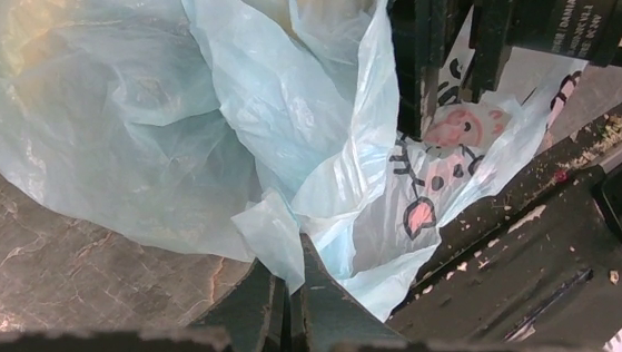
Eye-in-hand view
How far does the camera sit from the point at (530, 232)? No need to be exact. -> 36 centimeters
Need the camera-distance difference: the point at (452, 238) minus the point at (199, 277). No need to be exact. -> 8 centimeters
Which is more close to camera, the point at (48, 8) or the point at (621, 201)? -> the point at (48, 8)
From the camera, how far is the point at (593, 149)? No need to be exact. -> 42 centimeters
